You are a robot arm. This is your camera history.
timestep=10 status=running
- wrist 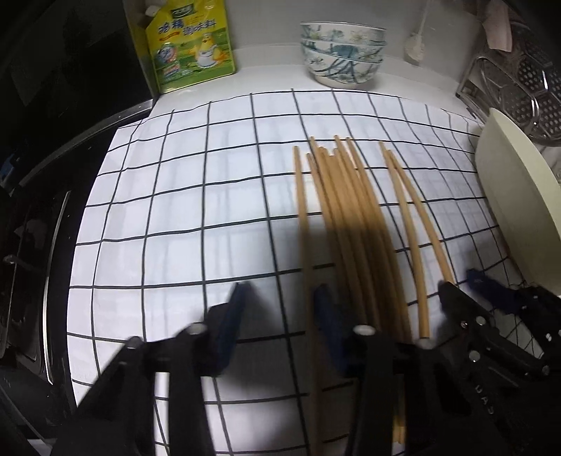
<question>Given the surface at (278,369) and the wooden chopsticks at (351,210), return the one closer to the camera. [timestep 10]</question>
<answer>the surface at (278,369)</answer>
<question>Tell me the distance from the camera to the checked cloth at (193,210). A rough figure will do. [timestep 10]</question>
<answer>15 cm</answer>
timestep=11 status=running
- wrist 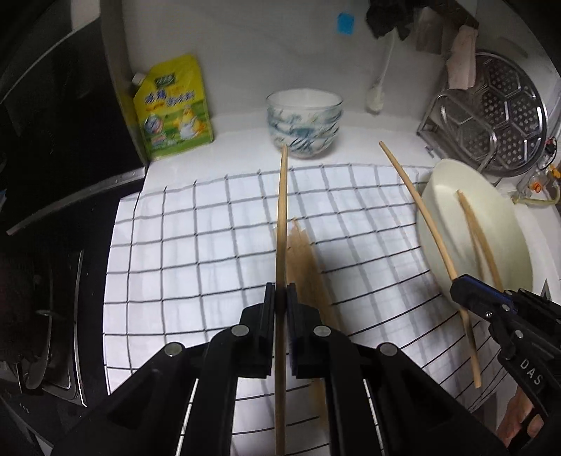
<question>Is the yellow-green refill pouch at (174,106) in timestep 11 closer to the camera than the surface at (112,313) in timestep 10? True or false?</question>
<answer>false</answer>
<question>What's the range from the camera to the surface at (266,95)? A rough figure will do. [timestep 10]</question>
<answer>20 cm</answer>
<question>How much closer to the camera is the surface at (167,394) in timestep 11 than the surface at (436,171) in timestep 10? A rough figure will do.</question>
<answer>14 cm</answer>
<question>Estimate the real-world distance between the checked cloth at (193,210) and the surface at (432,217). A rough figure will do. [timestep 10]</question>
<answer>20 cm</answer>
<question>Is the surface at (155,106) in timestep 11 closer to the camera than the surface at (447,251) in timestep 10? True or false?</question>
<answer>false</answer>
